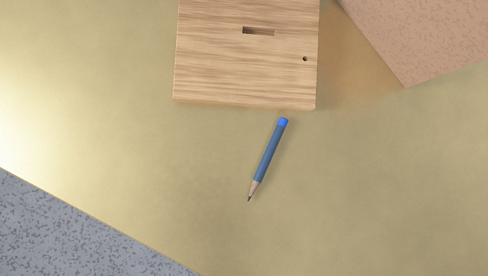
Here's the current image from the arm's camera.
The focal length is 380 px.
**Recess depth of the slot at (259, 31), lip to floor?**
1.1 centimeters

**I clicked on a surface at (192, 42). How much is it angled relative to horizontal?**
0°

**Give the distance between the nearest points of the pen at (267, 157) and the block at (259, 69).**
0.9 centimeters

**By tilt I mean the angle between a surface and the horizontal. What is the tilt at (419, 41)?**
90°

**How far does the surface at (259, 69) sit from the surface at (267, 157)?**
9.6 centimeters

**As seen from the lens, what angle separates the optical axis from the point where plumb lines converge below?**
7°

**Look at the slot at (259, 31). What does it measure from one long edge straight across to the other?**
0.8 centimeters

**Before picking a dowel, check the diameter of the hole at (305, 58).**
0.6 centimeters

